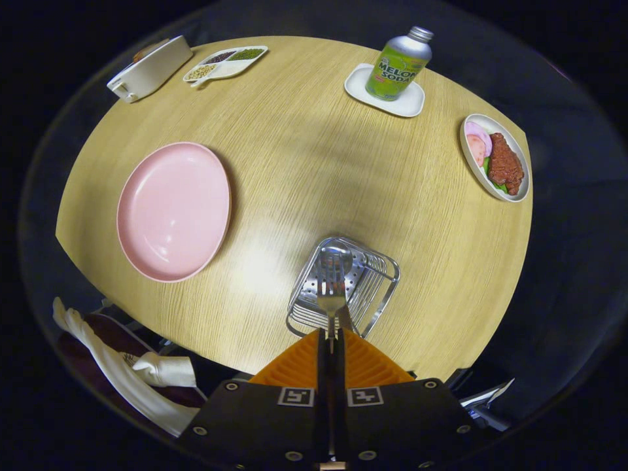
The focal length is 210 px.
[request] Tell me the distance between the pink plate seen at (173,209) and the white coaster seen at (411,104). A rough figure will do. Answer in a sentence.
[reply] A straight line from the pink plate seen at (173,209) to the white coaster seen at (411,104) would be 17 inches long.
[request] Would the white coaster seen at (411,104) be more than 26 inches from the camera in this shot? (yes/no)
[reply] No.
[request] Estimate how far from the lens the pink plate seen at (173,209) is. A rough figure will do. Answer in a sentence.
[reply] The pink plate seen at (173,209) appears at a camera distance of 10 inches.
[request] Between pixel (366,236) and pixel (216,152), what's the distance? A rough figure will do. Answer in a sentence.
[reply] The 3D distance between pixel (366,236) and pixel (216,152) comes to 10 inches.
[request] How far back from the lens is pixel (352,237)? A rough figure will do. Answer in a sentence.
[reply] The camera sees pixel (352,237) at a depth of 11 inches.
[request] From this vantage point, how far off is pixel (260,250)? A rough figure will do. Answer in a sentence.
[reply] Along the camera's viewing axis, pixel (260,250) is 11 inches out.
